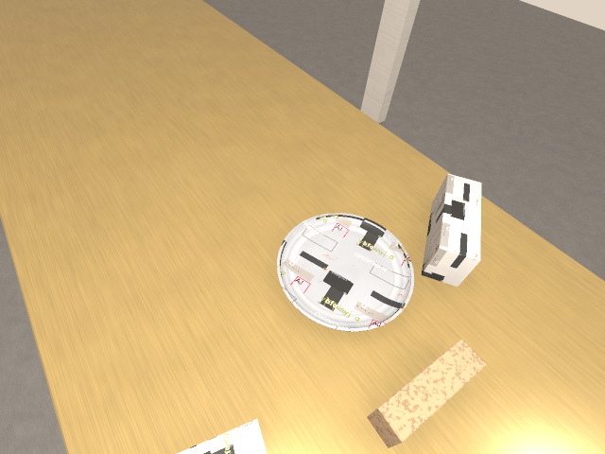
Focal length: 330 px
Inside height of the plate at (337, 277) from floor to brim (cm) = 0.9
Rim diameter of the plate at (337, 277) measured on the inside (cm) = 16.1
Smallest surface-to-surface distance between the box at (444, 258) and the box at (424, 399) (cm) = 8.9
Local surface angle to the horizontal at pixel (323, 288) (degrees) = 0
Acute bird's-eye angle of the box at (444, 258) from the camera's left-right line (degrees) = 70
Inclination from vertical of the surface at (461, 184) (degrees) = 90
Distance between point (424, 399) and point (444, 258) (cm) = 15.8
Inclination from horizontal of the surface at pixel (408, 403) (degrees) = 0
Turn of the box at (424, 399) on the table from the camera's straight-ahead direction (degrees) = 52
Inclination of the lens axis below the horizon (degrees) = 51
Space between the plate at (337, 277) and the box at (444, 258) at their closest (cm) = 1.4
